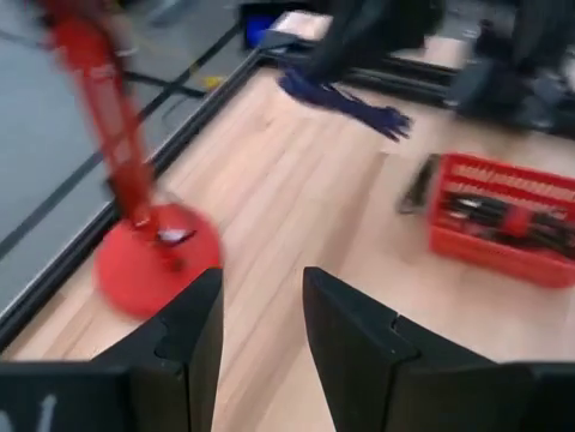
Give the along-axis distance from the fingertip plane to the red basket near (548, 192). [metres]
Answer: 0.298 m
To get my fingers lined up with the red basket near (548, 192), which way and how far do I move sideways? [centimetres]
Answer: Right 32.6 cm
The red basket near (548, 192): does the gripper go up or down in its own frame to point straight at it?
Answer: Down
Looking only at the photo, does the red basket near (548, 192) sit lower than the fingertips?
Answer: No
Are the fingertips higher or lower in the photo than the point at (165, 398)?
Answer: Higher
